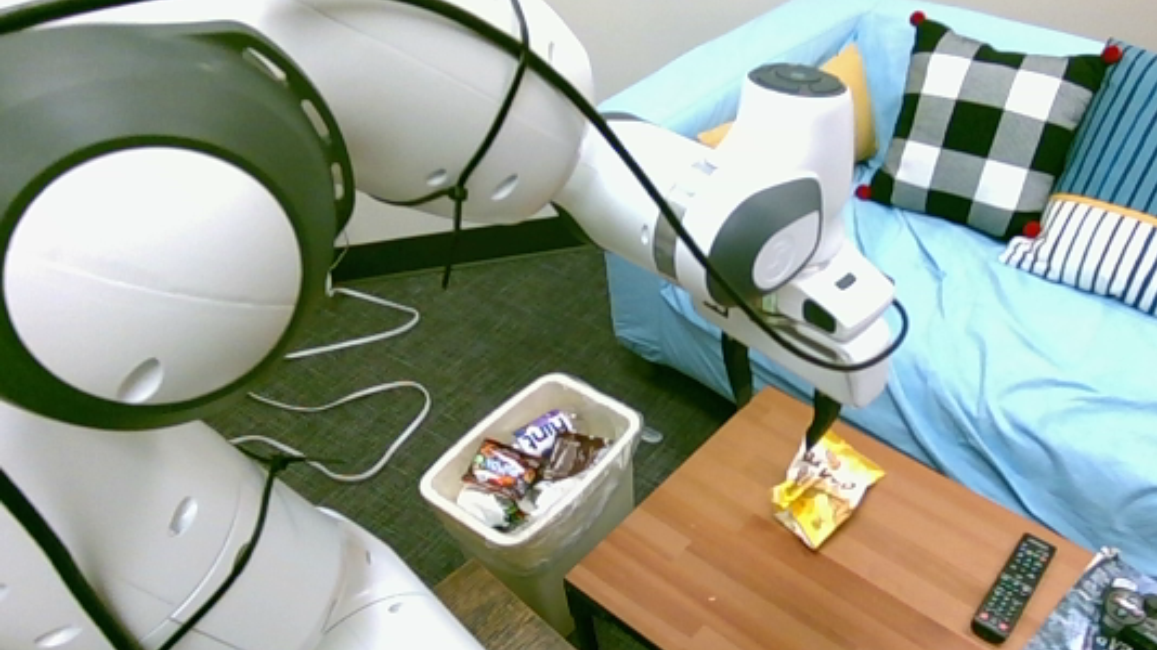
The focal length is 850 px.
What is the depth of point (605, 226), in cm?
59.3
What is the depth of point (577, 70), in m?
0.363
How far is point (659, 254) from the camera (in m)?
0.572
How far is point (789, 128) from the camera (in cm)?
55.5
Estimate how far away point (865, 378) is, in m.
0.676
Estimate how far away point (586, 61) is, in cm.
37.0
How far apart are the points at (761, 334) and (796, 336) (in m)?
0.041
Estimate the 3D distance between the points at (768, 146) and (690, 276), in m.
0.097
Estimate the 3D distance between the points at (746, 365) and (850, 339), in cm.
16.7
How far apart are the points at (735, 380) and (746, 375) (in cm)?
1.3
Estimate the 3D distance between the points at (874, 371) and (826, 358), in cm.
4.0
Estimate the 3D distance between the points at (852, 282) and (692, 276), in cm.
15.5
